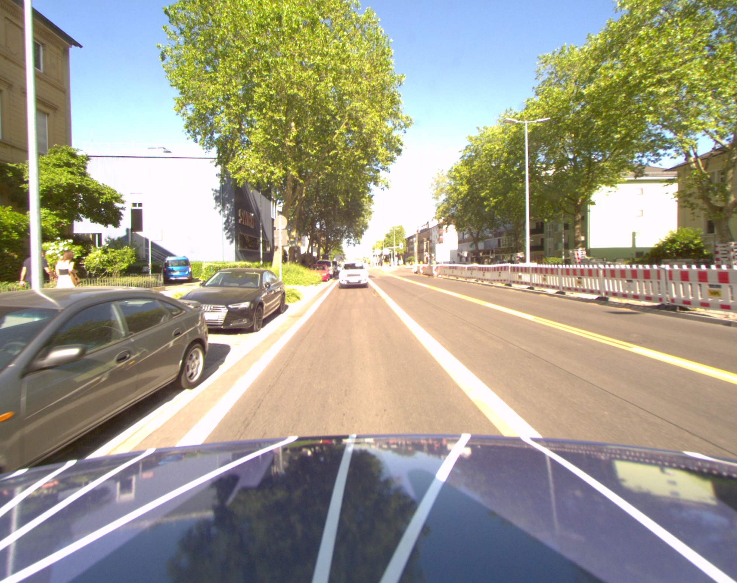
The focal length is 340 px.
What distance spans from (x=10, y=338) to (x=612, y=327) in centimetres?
1001

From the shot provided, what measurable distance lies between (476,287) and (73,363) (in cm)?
1902

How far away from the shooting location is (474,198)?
46.3m

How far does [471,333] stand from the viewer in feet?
25.6

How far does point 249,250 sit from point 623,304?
116 ft

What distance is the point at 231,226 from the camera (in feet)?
110

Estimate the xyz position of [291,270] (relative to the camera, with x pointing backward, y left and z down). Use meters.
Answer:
(-22.90, 5.37, -1.52)

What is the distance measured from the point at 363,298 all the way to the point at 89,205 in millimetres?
11993

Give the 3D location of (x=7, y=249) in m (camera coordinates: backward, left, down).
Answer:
(-10.11, 11.55, -1.35)

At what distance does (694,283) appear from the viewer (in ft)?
26.4

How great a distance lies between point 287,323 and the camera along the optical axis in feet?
32.2

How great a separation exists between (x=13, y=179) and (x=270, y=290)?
454 inches

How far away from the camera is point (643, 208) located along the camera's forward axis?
4413 centimetres

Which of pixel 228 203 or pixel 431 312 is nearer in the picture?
pixel 431 312

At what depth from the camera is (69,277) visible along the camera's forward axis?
8187 mm

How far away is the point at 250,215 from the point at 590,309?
35.2 metres

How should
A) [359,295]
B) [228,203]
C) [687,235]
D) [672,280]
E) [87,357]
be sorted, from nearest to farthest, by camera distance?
[87,357]
[672,280]
[359,295]
[687,235]
[228,203]

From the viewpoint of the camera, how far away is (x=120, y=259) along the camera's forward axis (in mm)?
13824

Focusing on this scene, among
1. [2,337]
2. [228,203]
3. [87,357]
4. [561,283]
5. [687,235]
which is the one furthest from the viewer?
[228,203]

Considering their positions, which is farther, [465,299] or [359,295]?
[359,295]

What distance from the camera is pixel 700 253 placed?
2682 cm

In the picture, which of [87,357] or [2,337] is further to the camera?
[87,357]

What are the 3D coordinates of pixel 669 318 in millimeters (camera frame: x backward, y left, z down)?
(-8494, -7201, 625)
